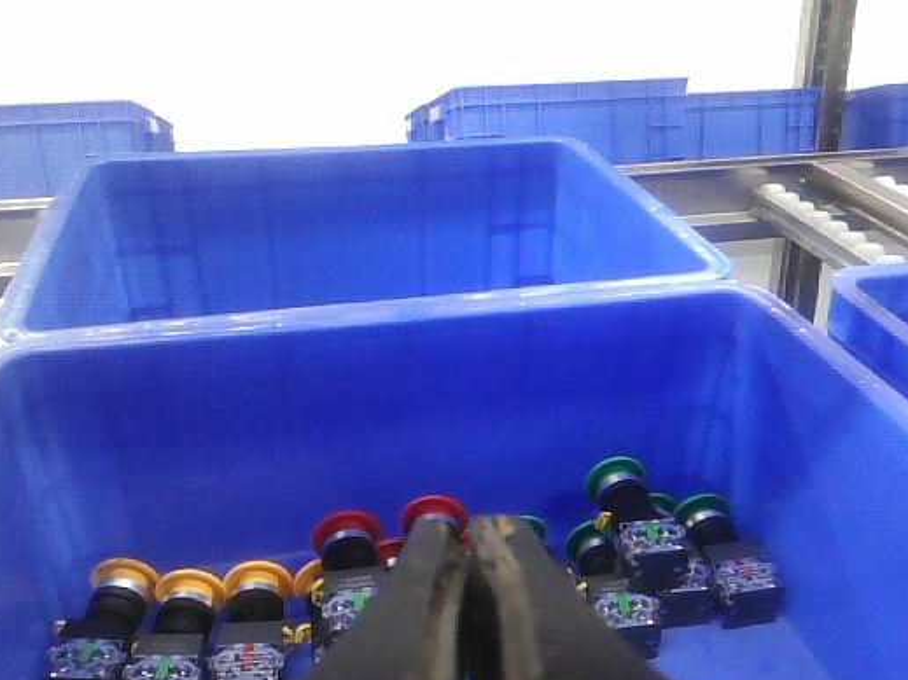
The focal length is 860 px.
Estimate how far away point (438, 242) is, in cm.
78.6
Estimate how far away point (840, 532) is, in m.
0.435
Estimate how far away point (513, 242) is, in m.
0.801
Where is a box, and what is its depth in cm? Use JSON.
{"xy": [170, 236], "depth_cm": 73.3}
